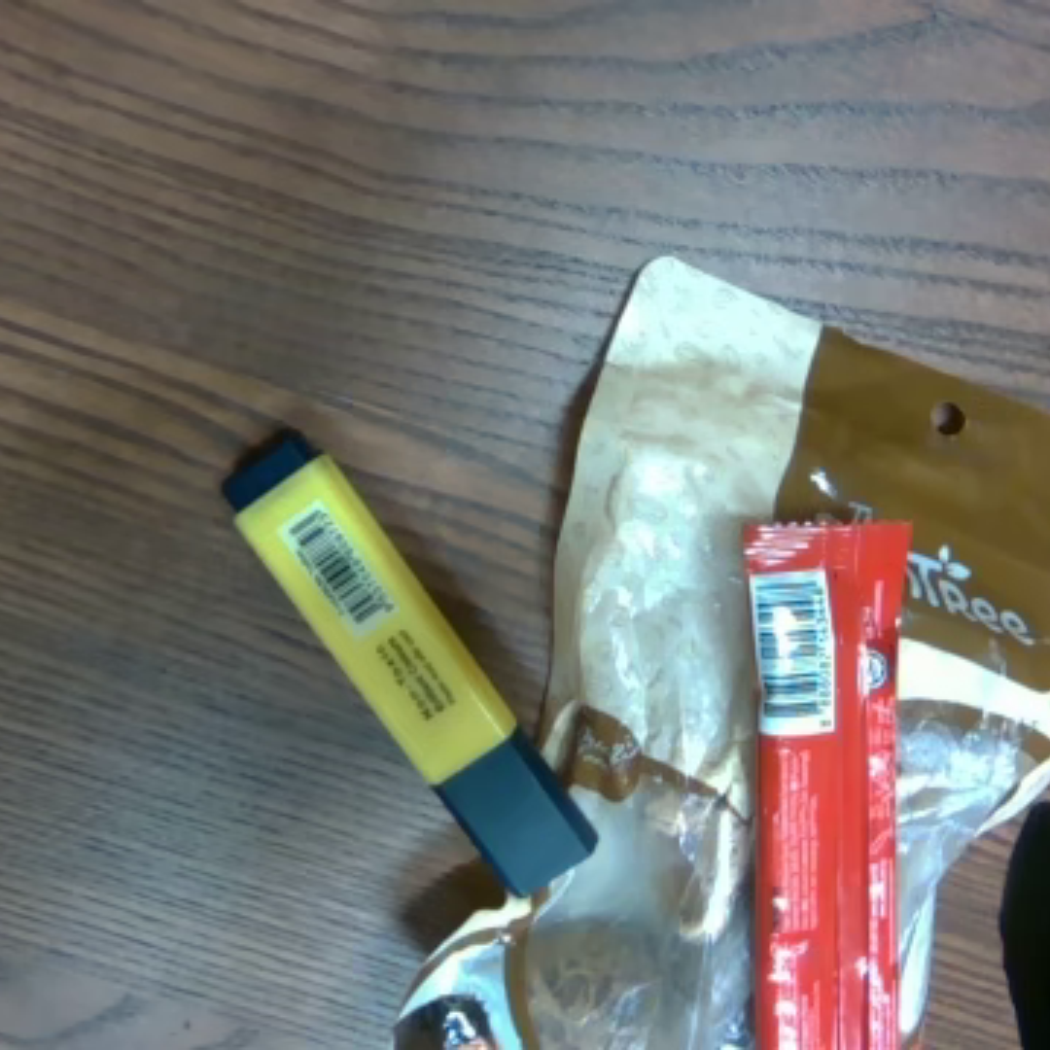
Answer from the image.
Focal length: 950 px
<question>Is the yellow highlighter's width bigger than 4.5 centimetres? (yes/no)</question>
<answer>no</answer>
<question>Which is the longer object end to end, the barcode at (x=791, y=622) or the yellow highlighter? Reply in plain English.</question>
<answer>Going with the yellow highlighter.</answer>
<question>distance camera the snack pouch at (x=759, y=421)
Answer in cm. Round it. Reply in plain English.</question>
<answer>Close to 21 centimetres.</answer>
